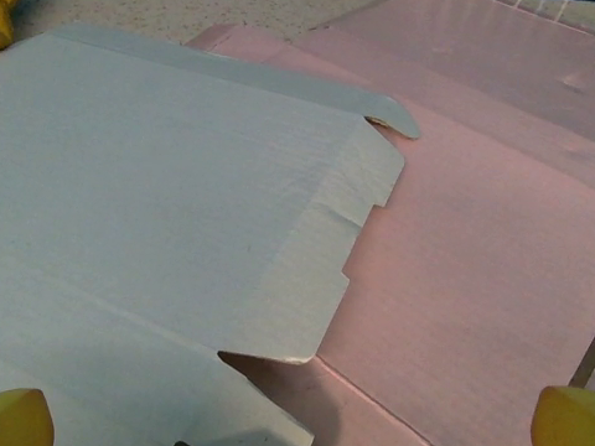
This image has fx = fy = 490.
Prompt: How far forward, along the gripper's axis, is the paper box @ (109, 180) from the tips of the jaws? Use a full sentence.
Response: The paper box @ (109, 180) lies ahead of the gripper tips, along the gripper axis, by 4.7 inches.

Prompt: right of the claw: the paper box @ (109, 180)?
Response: no

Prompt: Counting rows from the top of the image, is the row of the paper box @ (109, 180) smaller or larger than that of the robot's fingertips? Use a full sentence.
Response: The row number is smaller for the paper box @ (109, 180).

